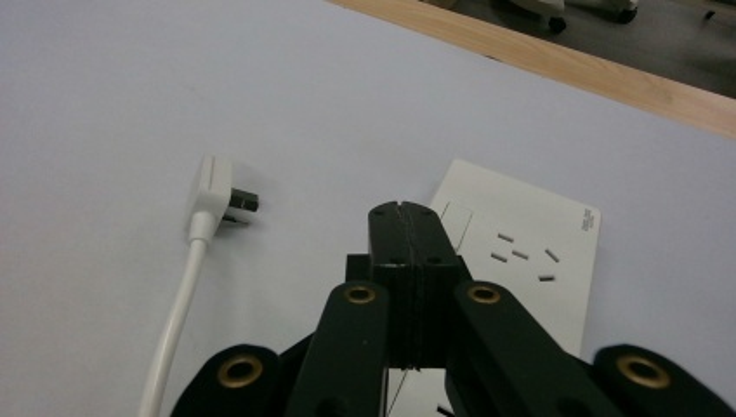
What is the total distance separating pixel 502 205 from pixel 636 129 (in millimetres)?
159

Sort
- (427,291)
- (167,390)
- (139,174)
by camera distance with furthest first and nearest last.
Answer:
1. (139,174)
2. (167,390)
3. (427,291)

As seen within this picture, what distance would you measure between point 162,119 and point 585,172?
0.971 feet

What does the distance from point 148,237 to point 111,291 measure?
0.110ft

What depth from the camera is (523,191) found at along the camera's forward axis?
0.21 meters

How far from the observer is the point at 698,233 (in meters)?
0.22

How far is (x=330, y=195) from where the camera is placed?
9.16 inches

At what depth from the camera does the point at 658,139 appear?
271mm

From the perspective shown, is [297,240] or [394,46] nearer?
[297,240]

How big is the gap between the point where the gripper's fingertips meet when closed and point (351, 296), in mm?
43

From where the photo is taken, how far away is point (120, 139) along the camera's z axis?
25.7cm

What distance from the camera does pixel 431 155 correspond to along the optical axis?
255 millimetres

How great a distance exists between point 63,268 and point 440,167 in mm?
223

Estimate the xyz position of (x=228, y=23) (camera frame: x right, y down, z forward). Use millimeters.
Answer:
(-130, -172, 350)

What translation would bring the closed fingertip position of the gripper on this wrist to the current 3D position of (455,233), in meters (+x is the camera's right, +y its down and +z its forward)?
(0.035, 0.006, 0.077)

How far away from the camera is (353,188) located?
0.24 m

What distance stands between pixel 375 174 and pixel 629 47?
1728 mm

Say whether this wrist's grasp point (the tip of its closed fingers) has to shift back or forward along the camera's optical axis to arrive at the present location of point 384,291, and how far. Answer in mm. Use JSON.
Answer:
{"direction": "back", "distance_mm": 41}

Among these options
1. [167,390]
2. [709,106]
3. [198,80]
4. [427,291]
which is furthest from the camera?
[709,106]

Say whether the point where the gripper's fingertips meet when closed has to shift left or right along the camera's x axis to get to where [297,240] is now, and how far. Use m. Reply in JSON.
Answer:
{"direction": "left", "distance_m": 0.048}

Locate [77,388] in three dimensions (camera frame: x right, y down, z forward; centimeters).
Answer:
(-12.8, 7.9, 16.5)

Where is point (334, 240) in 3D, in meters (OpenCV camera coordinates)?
(-0.019, 0.018, 0.214)

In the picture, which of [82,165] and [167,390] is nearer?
[167,390]

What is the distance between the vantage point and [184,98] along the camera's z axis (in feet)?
0.93

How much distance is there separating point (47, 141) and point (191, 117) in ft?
0.31

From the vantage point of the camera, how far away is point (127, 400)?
16.2 cm
